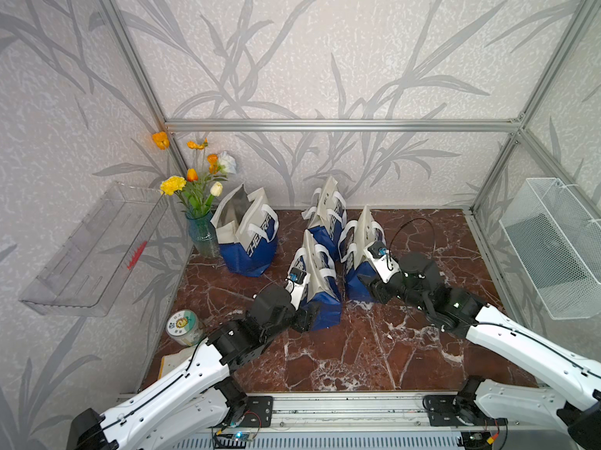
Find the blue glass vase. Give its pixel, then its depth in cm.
(202, 232), 98.9 cm
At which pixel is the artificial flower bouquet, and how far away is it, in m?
(196, 192), 0.932 m
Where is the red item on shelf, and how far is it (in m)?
(136, 256), 0.684 m
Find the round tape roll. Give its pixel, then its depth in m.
(184, 326), 0.815 m
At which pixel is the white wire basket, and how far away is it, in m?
(586, 280), 0.609 m
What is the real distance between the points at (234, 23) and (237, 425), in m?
1.04
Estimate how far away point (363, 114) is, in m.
0.96
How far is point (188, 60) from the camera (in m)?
0.82
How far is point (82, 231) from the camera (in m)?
0.67
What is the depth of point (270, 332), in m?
0.58
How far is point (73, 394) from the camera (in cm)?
64.4
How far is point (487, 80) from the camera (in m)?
0.88
